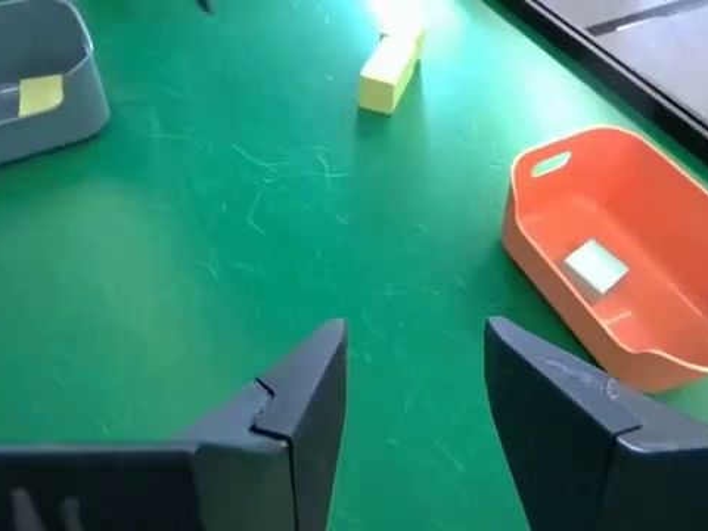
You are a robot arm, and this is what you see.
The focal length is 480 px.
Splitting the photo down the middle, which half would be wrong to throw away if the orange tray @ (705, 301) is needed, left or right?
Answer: Right
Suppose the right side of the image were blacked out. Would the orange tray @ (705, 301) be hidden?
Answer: Yes
